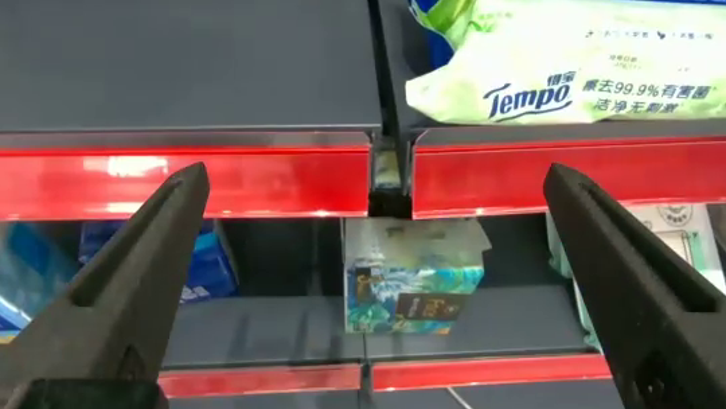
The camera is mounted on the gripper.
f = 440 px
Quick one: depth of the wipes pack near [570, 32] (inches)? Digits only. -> 7.3
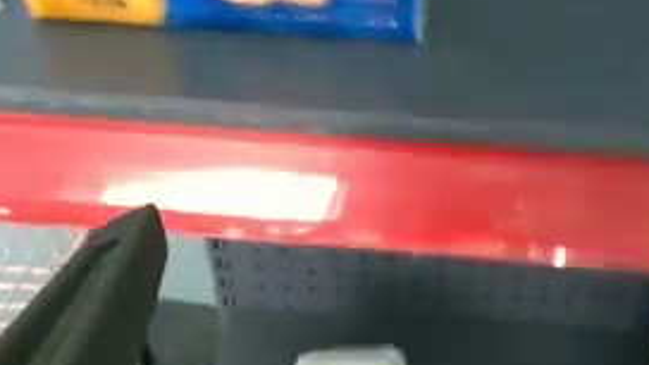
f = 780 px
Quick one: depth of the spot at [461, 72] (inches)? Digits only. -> 12.2
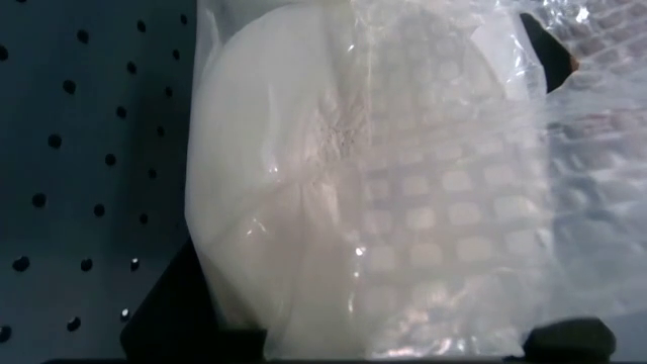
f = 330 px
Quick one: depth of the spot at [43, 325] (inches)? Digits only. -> 5.5
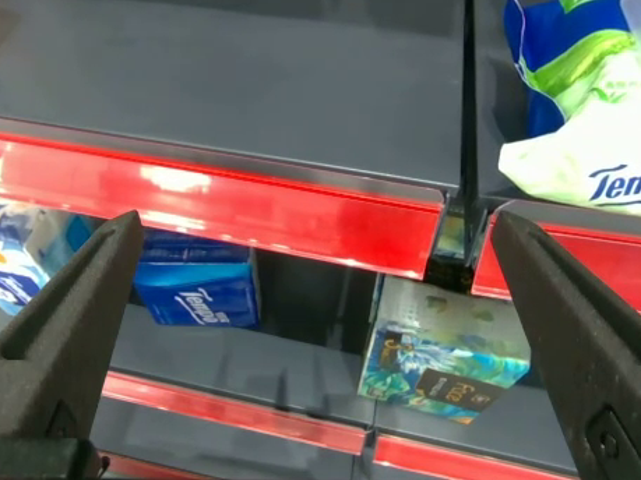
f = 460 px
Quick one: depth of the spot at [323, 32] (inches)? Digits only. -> 11.6
